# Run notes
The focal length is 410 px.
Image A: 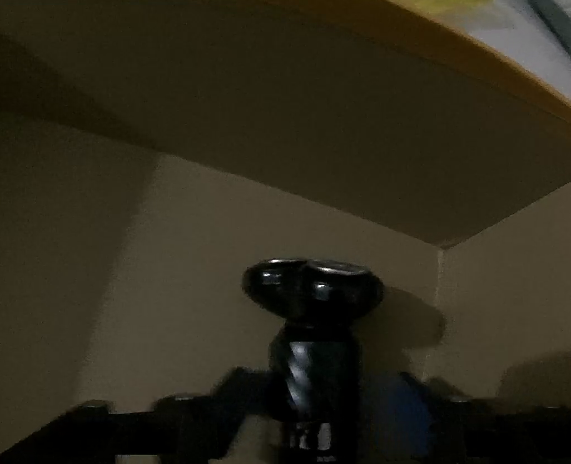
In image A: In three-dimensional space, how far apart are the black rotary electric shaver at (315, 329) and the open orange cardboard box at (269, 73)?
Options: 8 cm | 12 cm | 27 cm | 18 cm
8 cm

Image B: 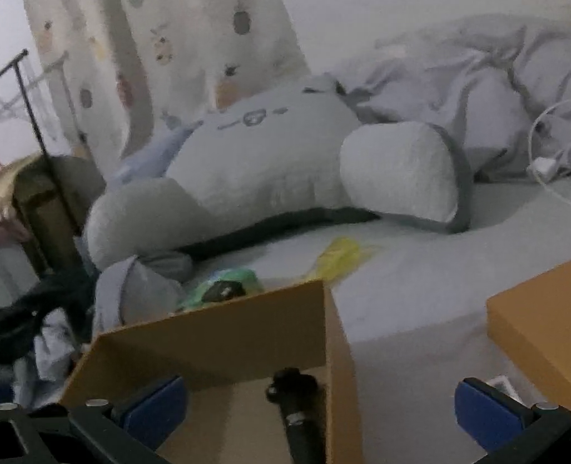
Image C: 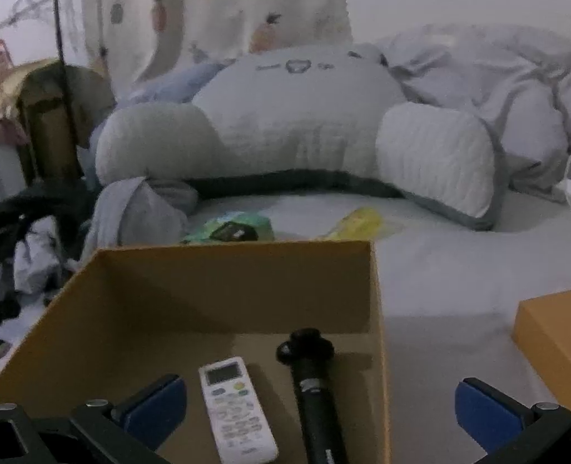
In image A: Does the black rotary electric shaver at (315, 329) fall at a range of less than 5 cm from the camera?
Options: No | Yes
No

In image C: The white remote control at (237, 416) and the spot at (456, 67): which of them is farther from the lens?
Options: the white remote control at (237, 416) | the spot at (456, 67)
the spot at (456, 67)

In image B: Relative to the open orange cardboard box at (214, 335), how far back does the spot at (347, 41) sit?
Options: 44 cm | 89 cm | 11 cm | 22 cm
89 cm

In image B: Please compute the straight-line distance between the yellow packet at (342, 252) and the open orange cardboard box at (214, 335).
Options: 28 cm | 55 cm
28 cm

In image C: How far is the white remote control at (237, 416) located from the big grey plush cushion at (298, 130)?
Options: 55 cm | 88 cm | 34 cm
55 cm

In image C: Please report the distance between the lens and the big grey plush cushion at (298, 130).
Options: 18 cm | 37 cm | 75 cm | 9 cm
75 cm

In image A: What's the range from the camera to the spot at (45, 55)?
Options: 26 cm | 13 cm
13 cm

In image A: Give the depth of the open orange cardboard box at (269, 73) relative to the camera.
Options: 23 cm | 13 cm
13 cm

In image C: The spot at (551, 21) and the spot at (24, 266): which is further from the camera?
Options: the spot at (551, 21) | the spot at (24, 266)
the spot at (551, 21)

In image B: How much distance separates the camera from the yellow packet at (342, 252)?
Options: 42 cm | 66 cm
66 cm

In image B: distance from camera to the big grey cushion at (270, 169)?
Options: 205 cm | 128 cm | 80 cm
80 cm

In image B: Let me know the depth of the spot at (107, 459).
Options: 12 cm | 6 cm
6 cm

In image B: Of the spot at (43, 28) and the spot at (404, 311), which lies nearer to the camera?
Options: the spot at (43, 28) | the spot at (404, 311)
the spot at (404, 311)

